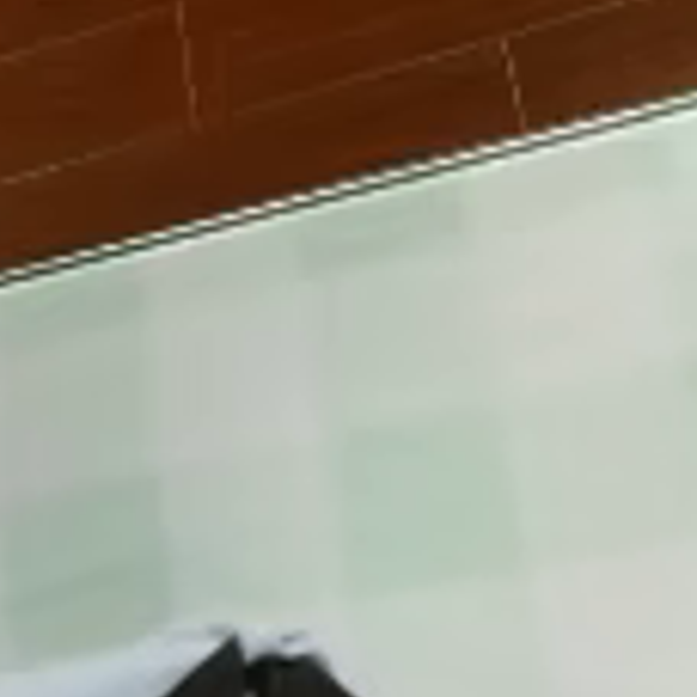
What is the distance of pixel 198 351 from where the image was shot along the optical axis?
324 mm

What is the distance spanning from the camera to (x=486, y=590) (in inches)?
11.39

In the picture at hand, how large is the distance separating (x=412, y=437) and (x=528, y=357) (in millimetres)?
30

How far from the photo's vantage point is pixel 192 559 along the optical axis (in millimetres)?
307

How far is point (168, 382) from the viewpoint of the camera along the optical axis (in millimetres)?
323

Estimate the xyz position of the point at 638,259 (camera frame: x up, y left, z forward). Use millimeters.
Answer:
(19, -62, 308)

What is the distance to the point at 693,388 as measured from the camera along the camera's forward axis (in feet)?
0.963

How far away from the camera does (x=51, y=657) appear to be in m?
0.312

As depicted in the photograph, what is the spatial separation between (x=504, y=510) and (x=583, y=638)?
3.1 centimetres

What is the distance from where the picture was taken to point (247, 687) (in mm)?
173

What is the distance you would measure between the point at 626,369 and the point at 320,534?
7.3 centimetres

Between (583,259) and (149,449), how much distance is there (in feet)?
0.346

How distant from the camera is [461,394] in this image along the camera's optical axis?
30.4cm

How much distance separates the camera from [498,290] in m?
0.313

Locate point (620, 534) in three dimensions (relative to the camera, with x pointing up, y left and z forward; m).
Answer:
(-0.038, -0.055, 0.287)

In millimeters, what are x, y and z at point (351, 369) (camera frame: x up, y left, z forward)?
(-5, -1, 312)

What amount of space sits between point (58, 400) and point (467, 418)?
9.9 cm

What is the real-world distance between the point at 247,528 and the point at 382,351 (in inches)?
1.94
